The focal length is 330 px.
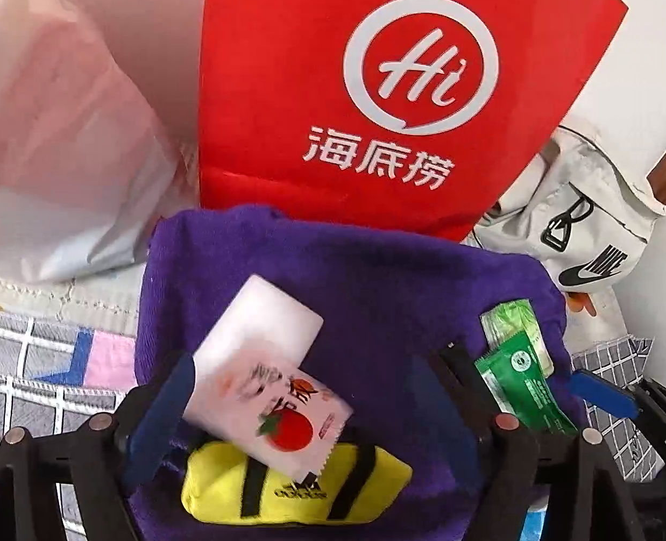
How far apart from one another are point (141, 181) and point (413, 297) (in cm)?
21.3

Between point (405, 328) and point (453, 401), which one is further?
point (405, 328)

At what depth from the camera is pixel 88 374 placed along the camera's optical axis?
0.502 feet

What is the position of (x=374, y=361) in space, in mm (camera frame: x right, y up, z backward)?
(29, -62, -221)

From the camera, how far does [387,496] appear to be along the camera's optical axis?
0.140 metres

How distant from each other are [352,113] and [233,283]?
128mm

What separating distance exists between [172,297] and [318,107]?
5.24 inches

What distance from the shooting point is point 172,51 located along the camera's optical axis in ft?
0.638

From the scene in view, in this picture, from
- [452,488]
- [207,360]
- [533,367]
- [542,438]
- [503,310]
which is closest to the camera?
[542,438]

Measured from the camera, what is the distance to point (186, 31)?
0.185 metres

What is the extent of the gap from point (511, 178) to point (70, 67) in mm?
278

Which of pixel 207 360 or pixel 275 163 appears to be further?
pixel 275 163

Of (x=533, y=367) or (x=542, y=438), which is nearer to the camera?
(x=542, y=438)

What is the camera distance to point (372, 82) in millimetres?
149

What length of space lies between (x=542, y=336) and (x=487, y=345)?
0.065 meters

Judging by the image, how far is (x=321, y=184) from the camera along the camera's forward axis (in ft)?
0.695

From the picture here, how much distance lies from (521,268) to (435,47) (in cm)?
22.0

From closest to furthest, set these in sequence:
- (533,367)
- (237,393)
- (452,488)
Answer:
(237,393) → (452,488) → (533,367)

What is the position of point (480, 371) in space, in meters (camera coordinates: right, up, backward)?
(0.120, -0.081, -0.238)

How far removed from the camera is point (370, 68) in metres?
0.142

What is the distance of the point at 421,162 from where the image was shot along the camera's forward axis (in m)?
0.197

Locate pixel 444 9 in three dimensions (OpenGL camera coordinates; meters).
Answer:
(0.056, 0.121, -0.112)

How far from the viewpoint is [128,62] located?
7.52 inches
